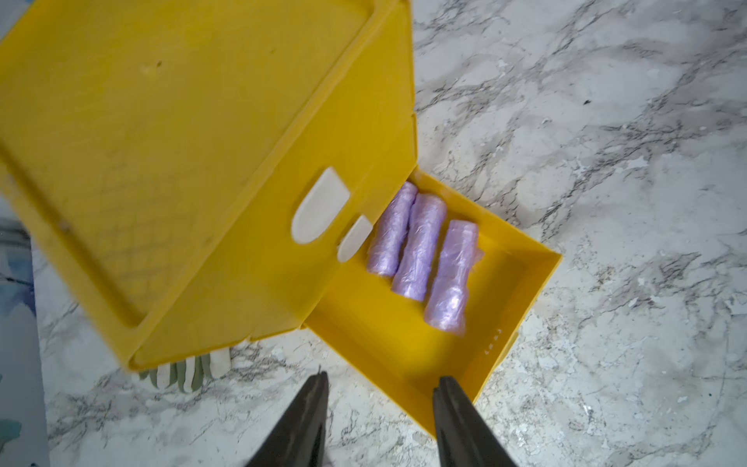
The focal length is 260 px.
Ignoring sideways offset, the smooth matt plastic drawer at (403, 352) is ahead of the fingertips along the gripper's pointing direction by 14 cm.
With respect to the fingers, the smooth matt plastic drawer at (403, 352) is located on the right.
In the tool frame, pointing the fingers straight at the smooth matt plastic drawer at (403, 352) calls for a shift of 3 cm right and 15 cm down.
